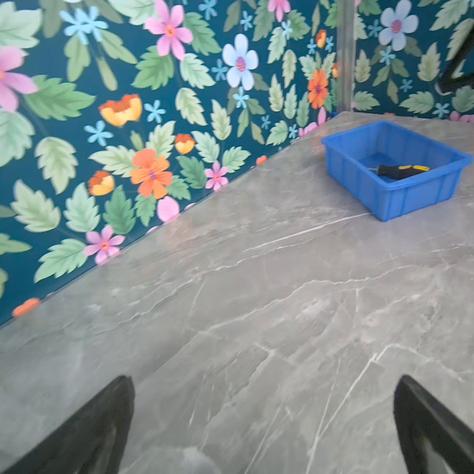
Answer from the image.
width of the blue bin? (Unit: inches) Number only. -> 8.3
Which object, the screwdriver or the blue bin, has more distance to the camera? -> blue bin
